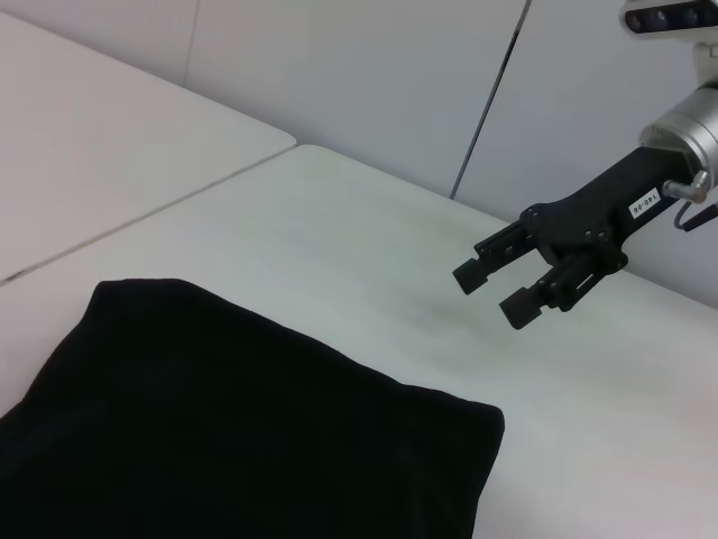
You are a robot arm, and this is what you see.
> What's the depth to point <570, 394>? (Unit: mm)
Approximately 527 mm
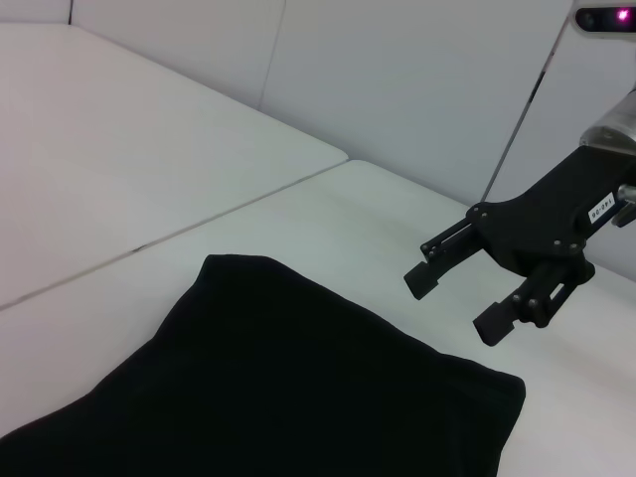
> What's the depth to point <46, 389>? (Unit: mm)
Approximately 358 mm
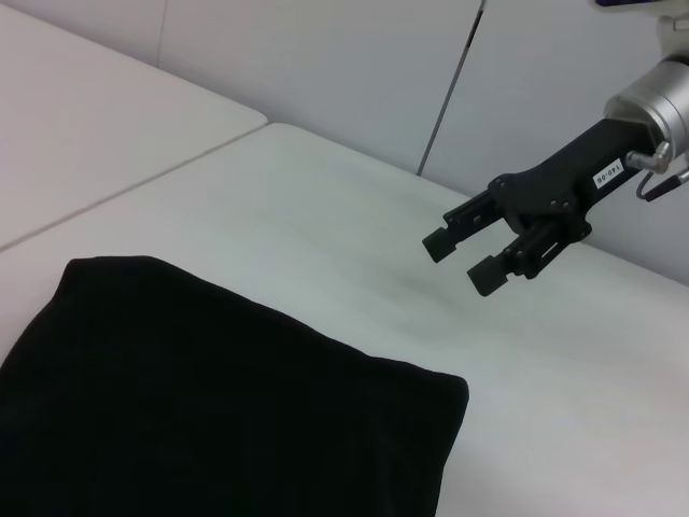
> What's the depth to point <364, 434>? (Unit: mm)
Approximately 386 mm
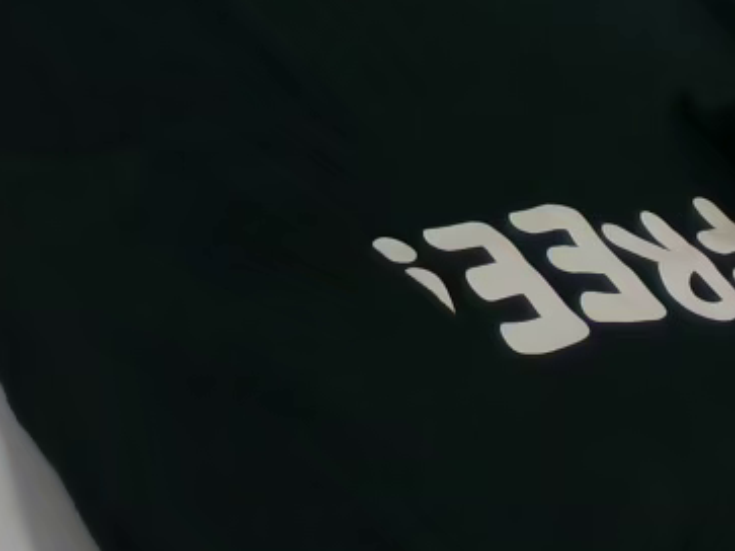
> What's the depth to point <572, 304>? (Unit: mm)
Approximately 376 mm
